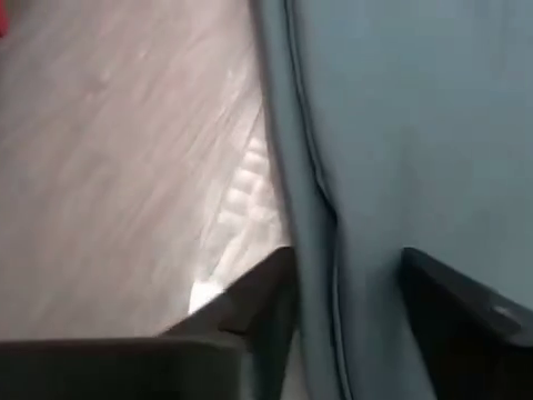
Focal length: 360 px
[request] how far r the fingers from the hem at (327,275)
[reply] I estimate 12 millimetres.
